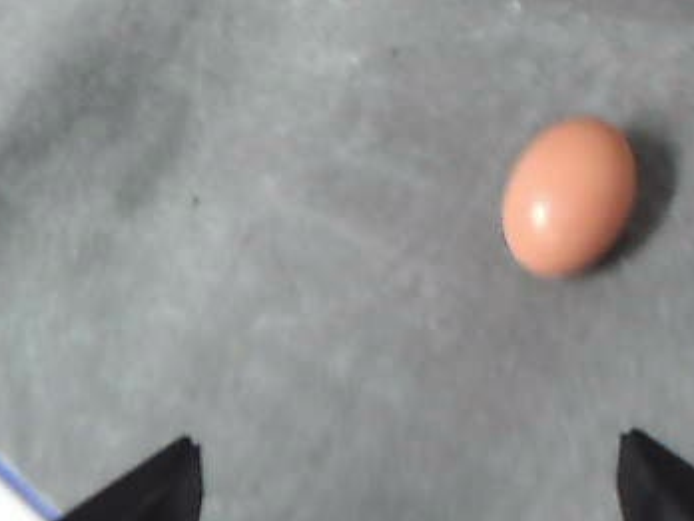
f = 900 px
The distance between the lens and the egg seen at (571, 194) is 30.5 cm.
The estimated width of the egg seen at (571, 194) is 4.5 cm.
